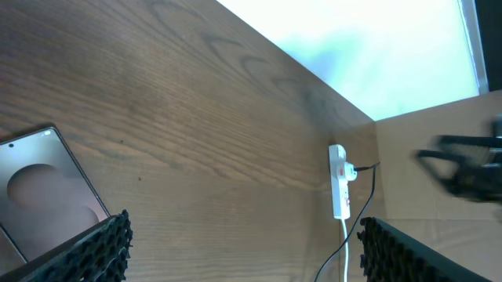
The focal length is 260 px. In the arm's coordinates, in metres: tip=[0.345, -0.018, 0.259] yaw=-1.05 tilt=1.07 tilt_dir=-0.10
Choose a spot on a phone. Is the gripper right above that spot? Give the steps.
Phone: at (52, 207)
Going straight down, the gripper lands at: (70, 227)
Gap right in the image ≈ -0.020 m
Gap up in the image ≈ 0.018 m
Image right, in the arm's axes = (cos(yaw), sin(yaw)) = (cos(-1.05), sin(-1.05)) = (0.498, -0.867)
Image up, in the arm's axes = (-sin(yaw), cos(yaw)) = (0.867, 0.498)
Move = gap right × image right + gap up × image up = -0.020 × (0.498, -0.867) + 0.018 × (0.867, 0.498) = (0.006, 0.026) m
Goal = tip + move = (0.345, -0.018) + (0.006, 0.026) = (0.351, 0.008) m
Distance to move = √(0.006² + 0.026²) = 0.027 m
Lined up (within 0.02 m)? 0.027 ≥ 0.02, so no
